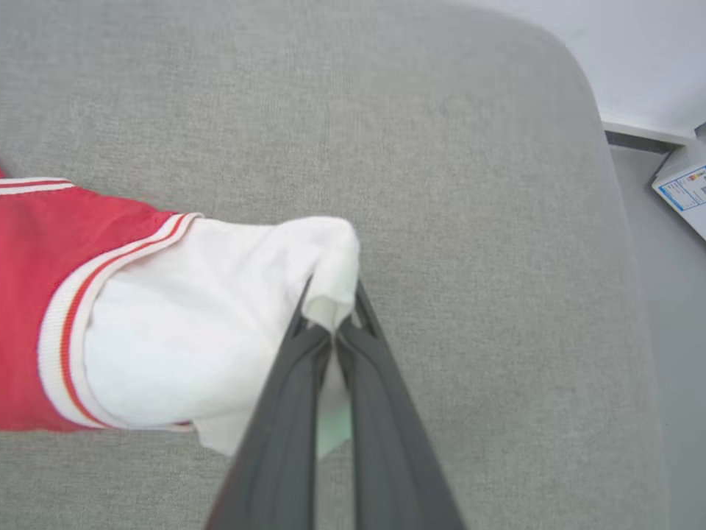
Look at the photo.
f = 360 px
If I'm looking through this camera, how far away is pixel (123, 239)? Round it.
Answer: 0.19 m
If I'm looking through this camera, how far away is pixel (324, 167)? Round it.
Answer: 0.24 m
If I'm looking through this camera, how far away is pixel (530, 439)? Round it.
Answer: 0.23 m
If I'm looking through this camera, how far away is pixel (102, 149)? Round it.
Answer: 0.21 m
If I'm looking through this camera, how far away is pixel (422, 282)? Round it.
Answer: 0.24 m
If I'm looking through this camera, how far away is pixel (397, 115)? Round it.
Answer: 0.27 m
